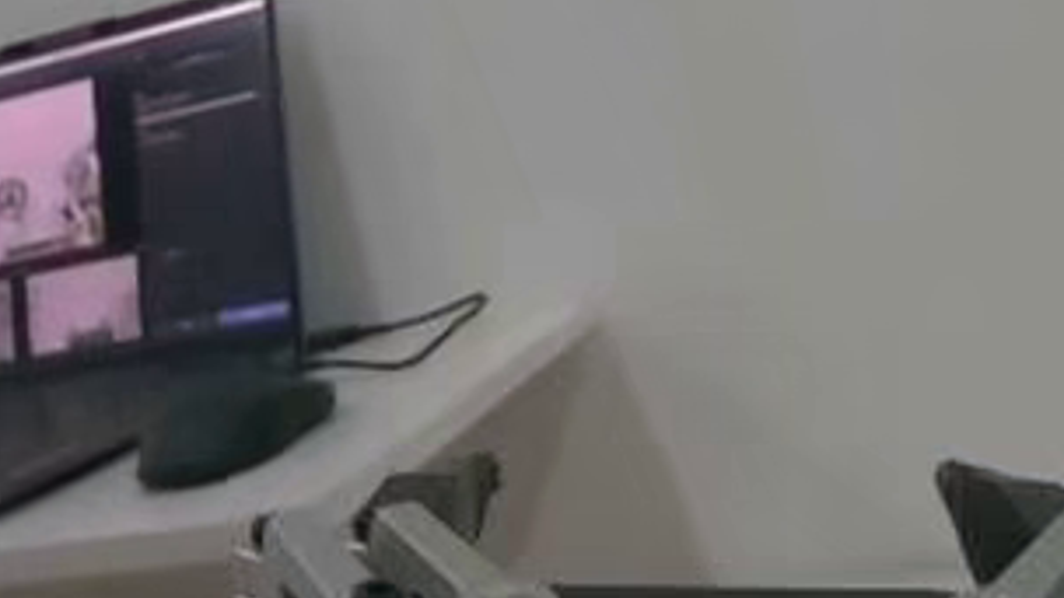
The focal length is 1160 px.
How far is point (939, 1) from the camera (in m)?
0.683
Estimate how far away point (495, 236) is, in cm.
76.5
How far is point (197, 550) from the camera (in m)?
0.440
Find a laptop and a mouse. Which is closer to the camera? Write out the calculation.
Laptop: pixel (82, 155), depth ≈ 78.6 cm
Mouse: pixel (211, 435), depth ≈ 48.9 cm
Comparison: 48.9 < 78.6
Closer: mouse
